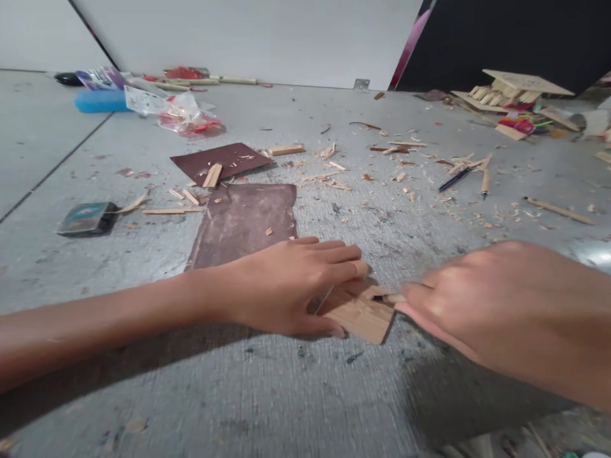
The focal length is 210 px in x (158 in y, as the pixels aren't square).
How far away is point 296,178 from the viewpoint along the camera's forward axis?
0.36 metres

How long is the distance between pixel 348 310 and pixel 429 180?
0.35m

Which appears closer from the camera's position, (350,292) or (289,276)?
(289,276)

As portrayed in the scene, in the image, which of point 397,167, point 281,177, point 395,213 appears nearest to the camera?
point 395,213

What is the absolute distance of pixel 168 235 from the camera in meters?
0.28

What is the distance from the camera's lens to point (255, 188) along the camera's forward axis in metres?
0.34

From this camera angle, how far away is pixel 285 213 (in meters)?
0.30

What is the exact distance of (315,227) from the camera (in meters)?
0.29

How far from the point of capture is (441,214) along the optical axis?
32.2 centimetres

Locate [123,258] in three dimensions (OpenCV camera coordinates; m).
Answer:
(-0.211, 0.046, 0.257)

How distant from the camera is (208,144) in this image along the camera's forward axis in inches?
16.33

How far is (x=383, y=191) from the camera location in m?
0.35

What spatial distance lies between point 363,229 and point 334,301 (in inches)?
5.52

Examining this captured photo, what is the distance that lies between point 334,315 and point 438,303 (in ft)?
0.42

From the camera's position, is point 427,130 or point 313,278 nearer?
point 313,278

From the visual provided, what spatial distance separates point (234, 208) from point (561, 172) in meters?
0.72

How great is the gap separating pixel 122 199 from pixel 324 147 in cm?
36.7

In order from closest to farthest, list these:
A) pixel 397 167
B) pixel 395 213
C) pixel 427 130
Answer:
pixel 395 213, pixel 397 167, pixel 427 130

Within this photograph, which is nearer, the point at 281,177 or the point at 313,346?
the point at 313,346

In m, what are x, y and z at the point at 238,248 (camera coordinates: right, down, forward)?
(-0.083, 0.032, 0.266)

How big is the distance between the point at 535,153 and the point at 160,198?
839 millimetres

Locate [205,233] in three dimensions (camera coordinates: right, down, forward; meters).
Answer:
(-0.128, 0.007, 0.278)

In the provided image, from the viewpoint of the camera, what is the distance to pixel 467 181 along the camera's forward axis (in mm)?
381
